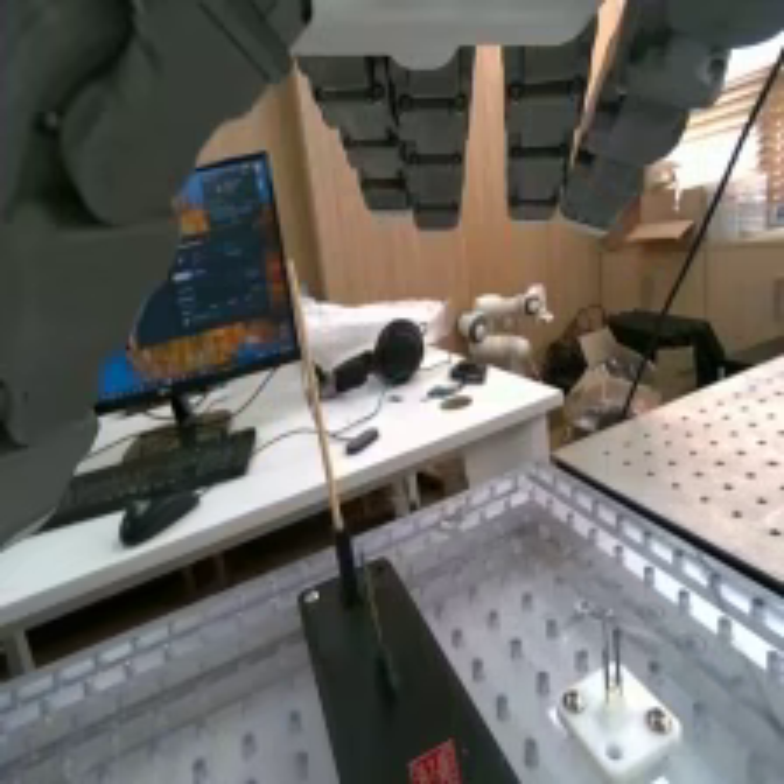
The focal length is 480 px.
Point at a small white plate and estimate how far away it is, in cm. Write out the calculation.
Pixel: (621, 726)
Edge pixels: (571, 729), (642, 684)
Apparent size = √((642 - 571)² + (729 - 684)²) = 84 px
Real size ≈ 3.9 cm
Distance from the camera = focal length × real size / apparent size = 480 × 3.9 / 84 = 22.3 cm
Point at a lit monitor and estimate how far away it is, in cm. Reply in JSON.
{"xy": [201, 281], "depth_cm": 95.5}
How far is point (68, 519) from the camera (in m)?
0.739
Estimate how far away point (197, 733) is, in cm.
26.6
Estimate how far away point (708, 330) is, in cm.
208.9
